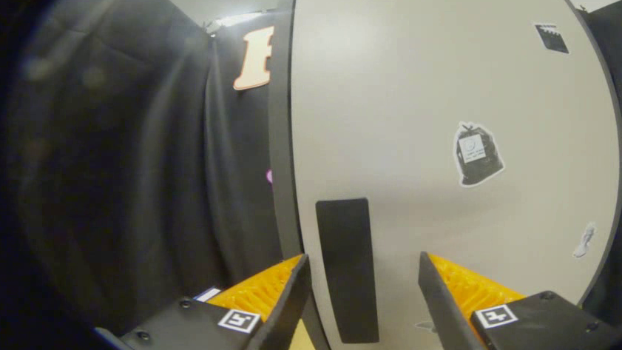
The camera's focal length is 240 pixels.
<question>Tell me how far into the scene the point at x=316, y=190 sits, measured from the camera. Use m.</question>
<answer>Around 0.172 m</answer>
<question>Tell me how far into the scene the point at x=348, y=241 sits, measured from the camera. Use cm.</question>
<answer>Around 16.6 cm</answer>
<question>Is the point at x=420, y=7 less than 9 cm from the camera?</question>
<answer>No</answer>
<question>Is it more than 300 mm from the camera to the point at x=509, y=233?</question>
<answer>No</answer>
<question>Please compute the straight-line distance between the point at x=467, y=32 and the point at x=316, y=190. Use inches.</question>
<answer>Around 7.6 in</answer>
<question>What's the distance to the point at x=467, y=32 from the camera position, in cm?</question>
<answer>Around 13.5 cm</answer>
